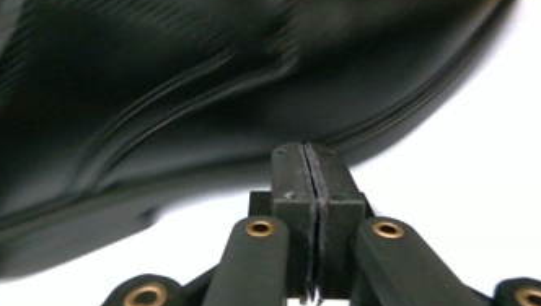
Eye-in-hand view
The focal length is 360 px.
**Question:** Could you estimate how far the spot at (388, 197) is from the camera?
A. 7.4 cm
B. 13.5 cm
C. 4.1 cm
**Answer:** B

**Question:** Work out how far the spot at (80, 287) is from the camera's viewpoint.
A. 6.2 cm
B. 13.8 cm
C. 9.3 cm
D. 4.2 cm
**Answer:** B

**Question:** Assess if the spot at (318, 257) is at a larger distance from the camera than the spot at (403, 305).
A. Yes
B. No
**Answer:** A

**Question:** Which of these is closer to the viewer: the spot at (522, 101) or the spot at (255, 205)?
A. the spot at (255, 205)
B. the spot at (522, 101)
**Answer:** A

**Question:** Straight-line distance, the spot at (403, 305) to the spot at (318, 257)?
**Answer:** 2.8 cm

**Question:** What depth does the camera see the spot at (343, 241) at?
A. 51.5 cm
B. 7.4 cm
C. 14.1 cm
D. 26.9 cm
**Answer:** B

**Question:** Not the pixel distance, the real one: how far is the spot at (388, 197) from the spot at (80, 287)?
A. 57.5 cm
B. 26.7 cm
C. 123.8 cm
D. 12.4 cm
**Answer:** D

